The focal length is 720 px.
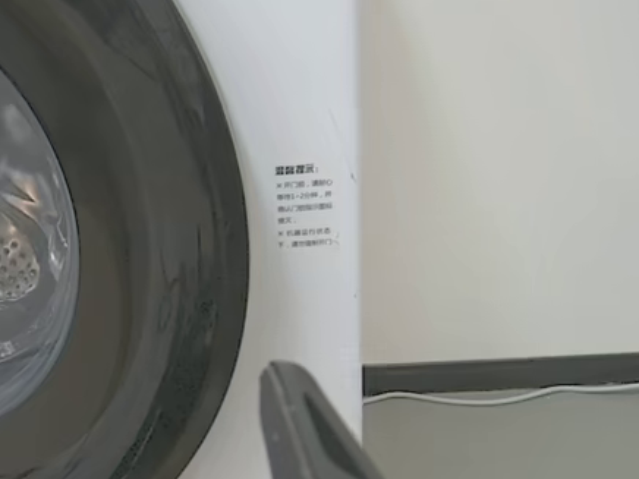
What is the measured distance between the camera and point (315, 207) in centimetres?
38.1

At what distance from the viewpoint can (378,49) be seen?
774 mm

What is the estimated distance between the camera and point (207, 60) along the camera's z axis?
0.347 meters

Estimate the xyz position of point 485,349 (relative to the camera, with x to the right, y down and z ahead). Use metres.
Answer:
(0.190, 0.135, 0.948)

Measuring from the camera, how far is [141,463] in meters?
0.385

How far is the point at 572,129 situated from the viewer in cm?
83.2

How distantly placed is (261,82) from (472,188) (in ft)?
1.737

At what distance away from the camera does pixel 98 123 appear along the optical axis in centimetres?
32.1

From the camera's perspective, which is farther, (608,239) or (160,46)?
(608,239)

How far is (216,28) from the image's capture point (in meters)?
0.342

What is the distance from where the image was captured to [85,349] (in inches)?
14.51

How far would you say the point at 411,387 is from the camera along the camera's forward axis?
3.124 feet

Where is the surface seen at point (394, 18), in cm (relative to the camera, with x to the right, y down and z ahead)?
(6.9, -21.5, 75.8)

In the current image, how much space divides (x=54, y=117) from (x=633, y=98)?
0.659 m

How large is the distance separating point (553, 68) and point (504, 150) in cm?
9.1

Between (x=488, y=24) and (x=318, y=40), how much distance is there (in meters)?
0.466

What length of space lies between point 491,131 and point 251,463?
50.6 cm

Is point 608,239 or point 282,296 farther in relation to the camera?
point 608,239

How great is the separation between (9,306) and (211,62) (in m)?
0.199

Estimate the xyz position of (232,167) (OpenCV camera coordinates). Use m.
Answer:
(-0.039, -0.032, 0.330)
